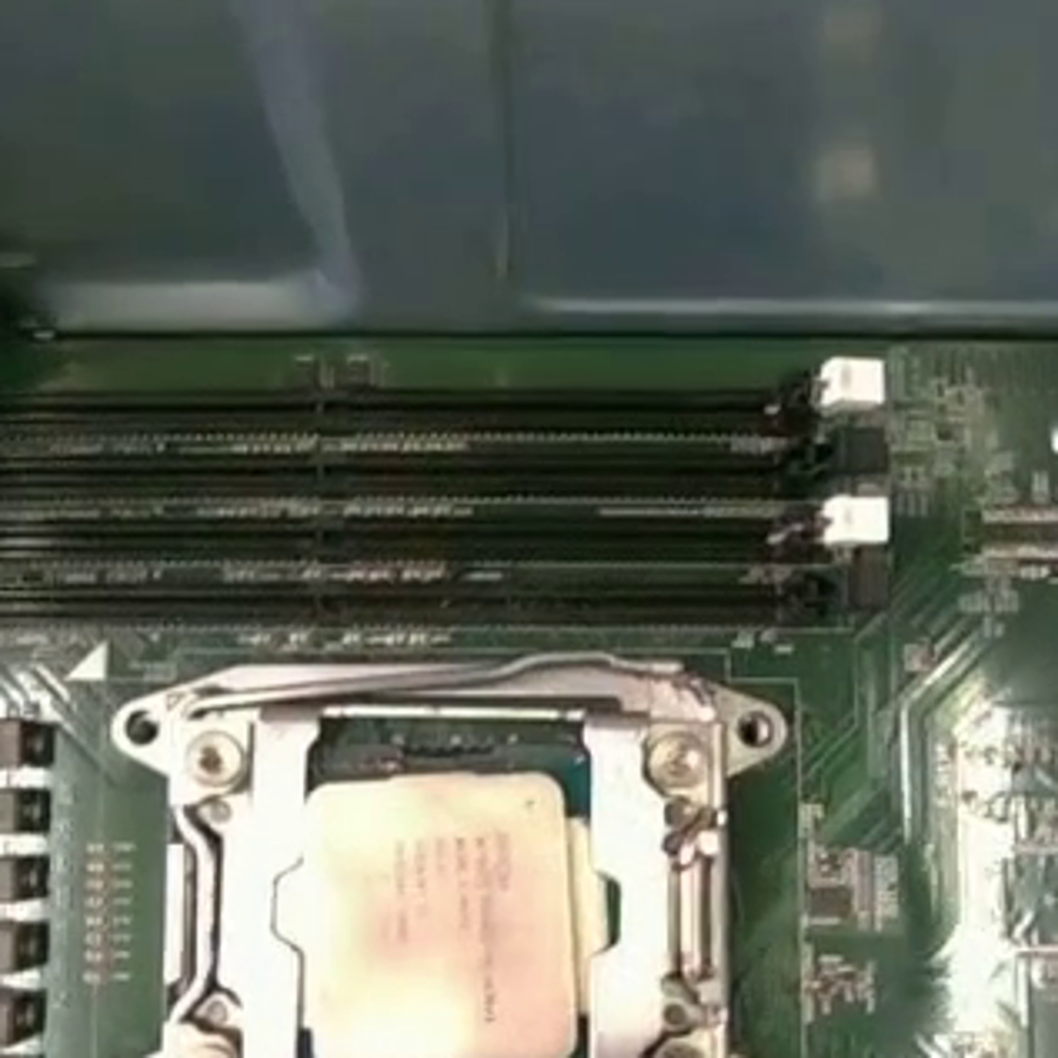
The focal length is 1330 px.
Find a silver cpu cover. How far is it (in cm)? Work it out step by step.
Pixel: (405, 932)
Endpoints: (168, 920), (725, 910)
Apparent size = √((725 − 168)² + (920 − 910)²) = 557 px
Real size ≈ 8.2 cm
Distance = focal length × real size / apparent size = 1330 × 8.2 / 557 = 19.6 cm
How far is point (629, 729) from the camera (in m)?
0.198
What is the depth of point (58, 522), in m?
0.205
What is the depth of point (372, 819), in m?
0.194
